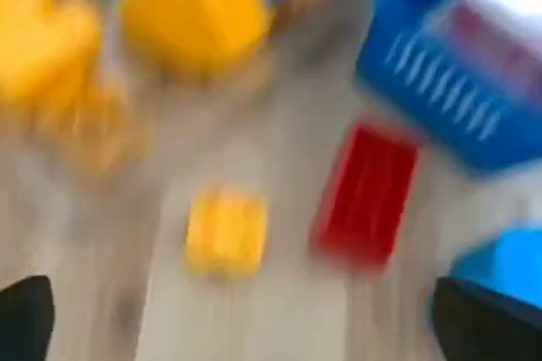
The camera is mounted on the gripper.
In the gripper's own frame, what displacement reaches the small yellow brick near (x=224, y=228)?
left: 0.1 cm, down: 2.6 cm and forward: 10.8 cm
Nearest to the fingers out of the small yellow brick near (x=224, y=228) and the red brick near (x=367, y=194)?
the small yellow brick
